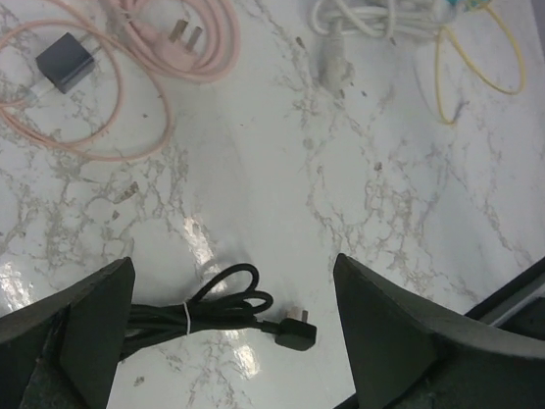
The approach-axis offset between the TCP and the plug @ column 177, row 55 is 23.1 centimetres.
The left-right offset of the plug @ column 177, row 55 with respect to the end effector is 4.8 centimetres left.
